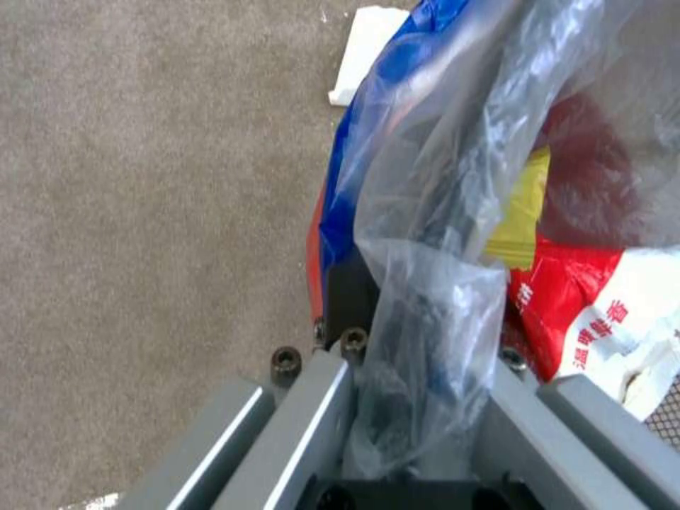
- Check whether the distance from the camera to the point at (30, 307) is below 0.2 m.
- nope
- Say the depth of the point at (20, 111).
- around 0.394 m
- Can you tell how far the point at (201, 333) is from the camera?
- around 0.399 m
